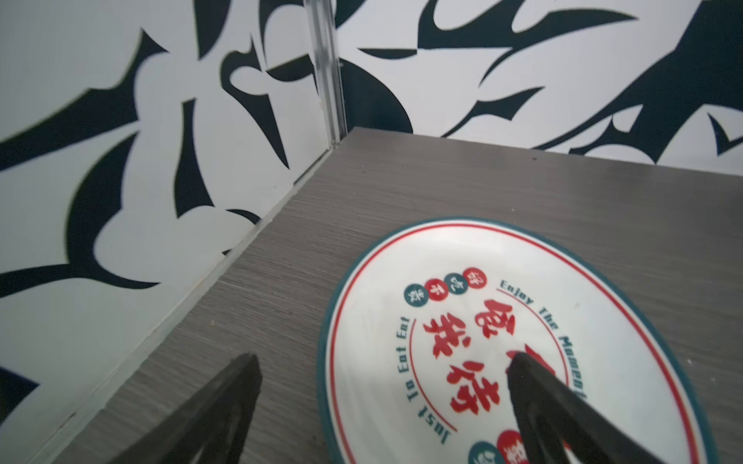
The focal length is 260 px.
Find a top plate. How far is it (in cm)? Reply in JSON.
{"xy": [463, 292], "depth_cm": 19.1}
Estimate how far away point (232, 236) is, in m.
0.338
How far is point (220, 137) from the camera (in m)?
0.304
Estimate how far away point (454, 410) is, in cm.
14.0
